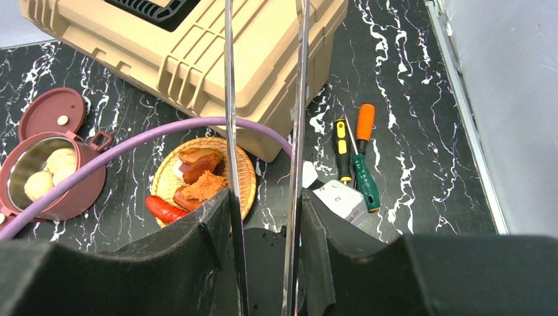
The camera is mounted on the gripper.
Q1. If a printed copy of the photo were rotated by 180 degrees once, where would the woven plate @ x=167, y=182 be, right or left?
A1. Right

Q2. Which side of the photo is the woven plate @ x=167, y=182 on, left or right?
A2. Left

